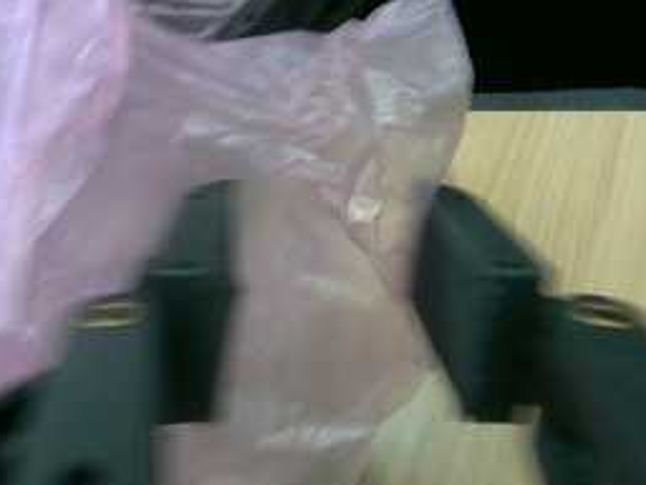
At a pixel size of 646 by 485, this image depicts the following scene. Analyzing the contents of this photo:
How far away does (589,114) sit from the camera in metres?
0.432

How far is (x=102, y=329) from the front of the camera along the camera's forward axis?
67 millimetres

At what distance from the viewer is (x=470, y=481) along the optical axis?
0.943 ft

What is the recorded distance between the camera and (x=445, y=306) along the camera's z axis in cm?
9.2

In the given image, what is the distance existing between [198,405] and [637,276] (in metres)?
0.319

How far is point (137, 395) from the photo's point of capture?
5.7cm

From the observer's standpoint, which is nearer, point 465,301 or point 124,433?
point 124,433

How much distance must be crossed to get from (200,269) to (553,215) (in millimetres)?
352

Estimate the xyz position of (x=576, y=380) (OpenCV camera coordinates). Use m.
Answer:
(0.030, 0.016, 0.068)

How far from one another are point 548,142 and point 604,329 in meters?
0.388

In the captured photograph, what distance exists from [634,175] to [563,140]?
0.197 ft

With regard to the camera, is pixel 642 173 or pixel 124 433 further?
pixel 642 173

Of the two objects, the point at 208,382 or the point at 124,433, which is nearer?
the point at 124,433

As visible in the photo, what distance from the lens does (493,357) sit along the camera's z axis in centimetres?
8.3

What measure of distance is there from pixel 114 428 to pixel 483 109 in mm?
471

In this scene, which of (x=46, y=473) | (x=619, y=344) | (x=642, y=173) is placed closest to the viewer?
(x=46, y=473)

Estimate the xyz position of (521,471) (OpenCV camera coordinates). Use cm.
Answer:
(9.7, 11.3, 28.4)

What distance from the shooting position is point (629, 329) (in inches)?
2.93

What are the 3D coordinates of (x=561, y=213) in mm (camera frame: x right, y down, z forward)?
(159, -20, 380)

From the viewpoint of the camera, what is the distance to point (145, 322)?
0.225 ft

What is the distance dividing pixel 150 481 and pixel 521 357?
0.187 feet

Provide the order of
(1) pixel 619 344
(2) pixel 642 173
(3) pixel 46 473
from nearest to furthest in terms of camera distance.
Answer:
1. (3) pixel 46 473
2. (1) pixel 619 344
3. (2) pixel 642 173

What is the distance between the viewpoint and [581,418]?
0.219ft
